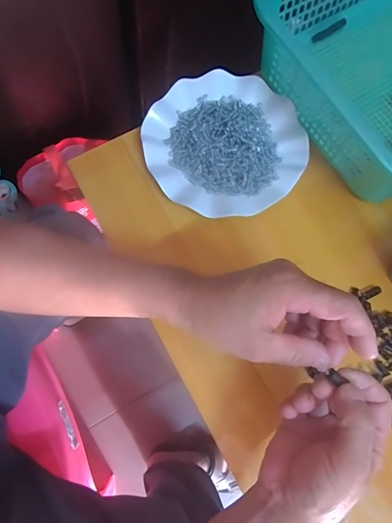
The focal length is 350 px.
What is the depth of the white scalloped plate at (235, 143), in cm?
41.8
